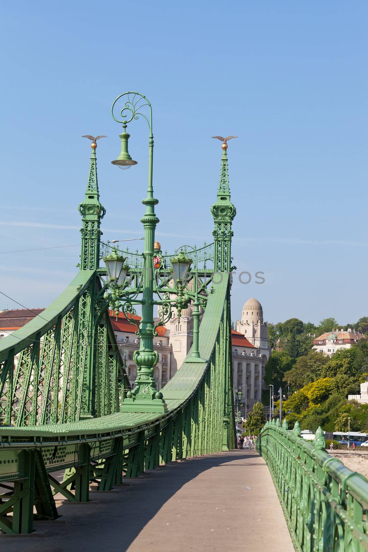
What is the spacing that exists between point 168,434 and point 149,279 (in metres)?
4.96

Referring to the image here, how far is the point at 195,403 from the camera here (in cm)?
2541

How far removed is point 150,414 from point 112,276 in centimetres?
311

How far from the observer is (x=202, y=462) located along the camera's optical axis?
70.1ft

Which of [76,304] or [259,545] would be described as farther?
[76,304]

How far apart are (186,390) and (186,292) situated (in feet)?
18.0

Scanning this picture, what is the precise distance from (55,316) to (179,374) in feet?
16.4

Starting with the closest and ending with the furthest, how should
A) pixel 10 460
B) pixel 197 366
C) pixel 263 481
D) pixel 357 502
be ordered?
pixel 357 502 < pixel 10 460 < pixel 263 481 < pixel 197 366

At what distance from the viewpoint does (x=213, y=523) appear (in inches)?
358

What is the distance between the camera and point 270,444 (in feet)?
58.3

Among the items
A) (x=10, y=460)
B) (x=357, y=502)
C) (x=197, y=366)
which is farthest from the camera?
(x=197, y=366)

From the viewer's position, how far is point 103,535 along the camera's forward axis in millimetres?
8242

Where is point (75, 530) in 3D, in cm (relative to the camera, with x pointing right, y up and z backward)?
(-119, -278, -855)

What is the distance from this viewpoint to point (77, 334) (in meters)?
28.3

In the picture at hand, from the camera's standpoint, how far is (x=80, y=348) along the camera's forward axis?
2966 centimetres

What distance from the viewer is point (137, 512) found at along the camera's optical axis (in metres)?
9.91

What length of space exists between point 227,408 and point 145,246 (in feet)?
61.3

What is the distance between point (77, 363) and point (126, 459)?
43.8ft

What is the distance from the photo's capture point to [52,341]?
23703mm

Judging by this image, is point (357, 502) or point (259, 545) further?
point (259, 545)

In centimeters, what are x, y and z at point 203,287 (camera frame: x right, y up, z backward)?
(79, -48, -3128)

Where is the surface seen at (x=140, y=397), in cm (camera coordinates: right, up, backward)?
(-93, -264, -1689)

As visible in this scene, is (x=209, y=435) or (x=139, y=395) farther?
(x=209, y=435)
